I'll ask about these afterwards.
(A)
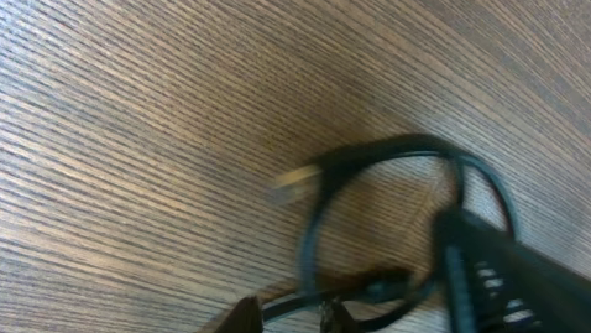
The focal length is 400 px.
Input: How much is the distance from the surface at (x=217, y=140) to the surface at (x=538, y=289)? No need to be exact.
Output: 12 centimeters
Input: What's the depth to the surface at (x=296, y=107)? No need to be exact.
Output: 15 centimeters
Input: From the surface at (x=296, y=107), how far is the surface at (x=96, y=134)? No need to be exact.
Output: 7 centimeters
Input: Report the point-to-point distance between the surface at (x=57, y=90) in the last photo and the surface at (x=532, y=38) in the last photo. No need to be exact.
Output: 19 centimeters
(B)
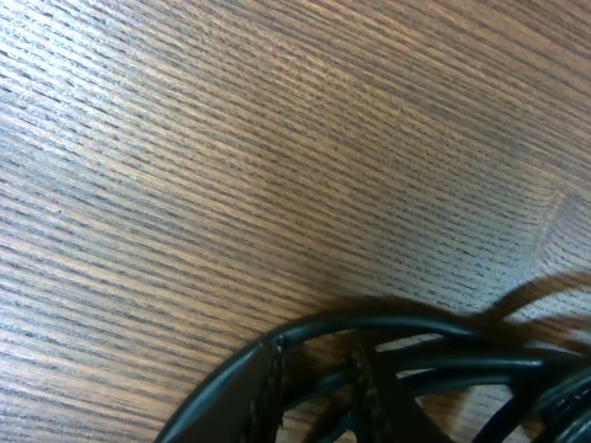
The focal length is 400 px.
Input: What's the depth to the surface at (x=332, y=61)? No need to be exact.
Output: 9 centimeters
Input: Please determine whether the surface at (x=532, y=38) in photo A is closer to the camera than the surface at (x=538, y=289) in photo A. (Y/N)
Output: N
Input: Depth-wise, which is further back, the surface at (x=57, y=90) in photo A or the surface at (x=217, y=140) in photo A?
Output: the surface at (x=217, y=140) in photo A
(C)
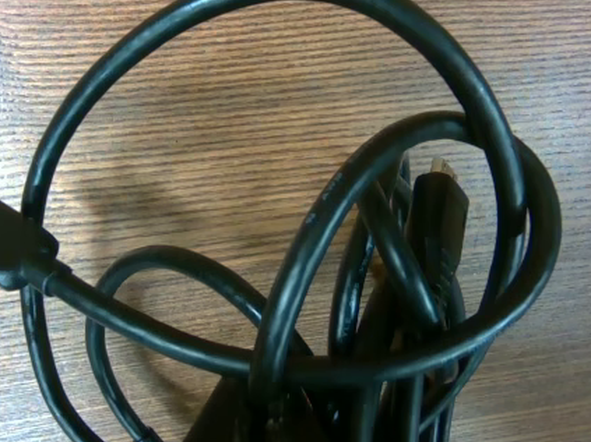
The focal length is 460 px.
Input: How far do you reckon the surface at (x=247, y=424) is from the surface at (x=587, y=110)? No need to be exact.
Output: 17 centimeters
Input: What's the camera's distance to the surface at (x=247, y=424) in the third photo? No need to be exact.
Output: 7 centimeters
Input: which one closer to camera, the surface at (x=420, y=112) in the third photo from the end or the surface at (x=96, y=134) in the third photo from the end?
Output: the surface at (x=96, y=134) in the third photo from the end
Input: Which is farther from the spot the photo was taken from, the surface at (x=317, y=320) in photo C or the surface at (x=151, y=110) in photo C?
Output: the surface at (x=317, y=320) in photo C
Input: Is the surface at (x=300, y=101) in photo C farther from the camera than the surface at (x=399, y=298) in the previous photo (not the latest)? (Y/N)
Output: Y
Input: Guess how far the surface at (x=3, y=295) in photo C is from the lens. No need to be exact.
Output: 14 centimeters
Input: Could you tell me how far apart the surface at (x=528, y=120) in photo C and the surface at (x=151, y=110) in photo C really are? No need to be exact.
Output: 13 centimeters
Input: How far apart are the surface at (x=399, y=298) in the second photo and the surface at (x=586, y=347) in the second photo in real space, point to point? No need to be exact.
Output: 7 centimeters
